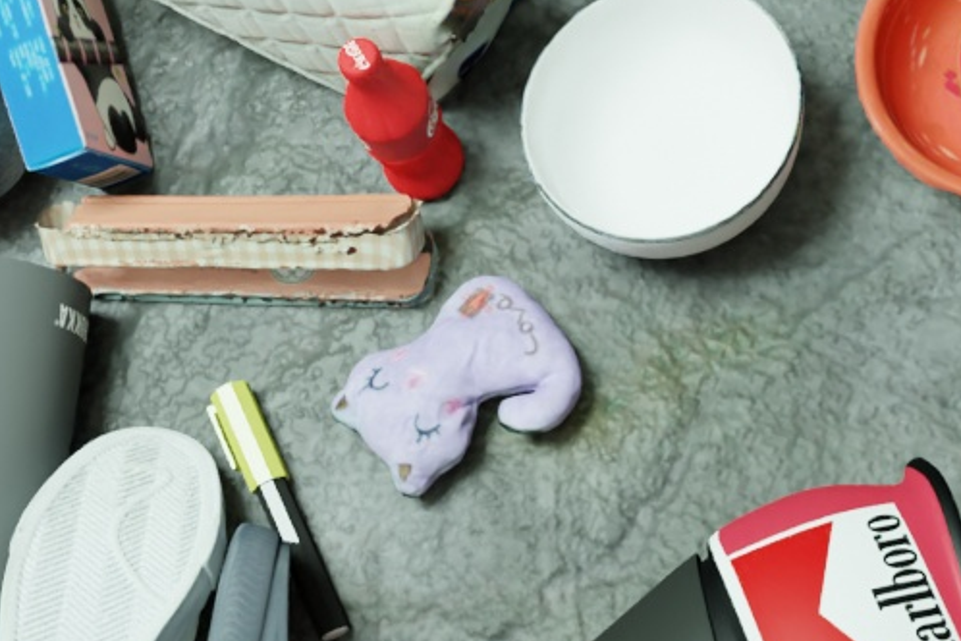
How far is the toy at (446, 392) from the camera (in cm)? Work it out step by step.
Opposite edges: (372, 452), (552, 318)
Physical size ≈ 9.6 cm
Size in pixels = sqrt((552 - 372)^2 + (452 - 318)^2) = 224 px
Focal length ≈ 1770 px
Distance from the camera = focal length * physical size / size in pixels = 1770 * 9.6 / 224 = 75.9 cm
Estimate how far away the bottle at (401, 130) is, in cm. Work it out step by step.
Opposite edges: (347, 41), (445, 197)
Physical size ≈ 7.8 cm
Size in pixels = sqrt((445 - 347)^2 + (197 - 41)^2) = 184 px
Distance from the camera = focal length * physical size / size in pixels = 1770 * 7.8 / 184 = 75.0 cm
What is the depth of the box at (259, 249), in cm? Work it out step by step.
Opposite edges: (41, 246), (429, 246)
Physical size ≈ 17.8 cm
Size in pixels = 429 - 41 = 388 px
Distance from the camera = focal length * physical size / size in pixels = 1770 * 17.8 / 388 = 81.2 cm
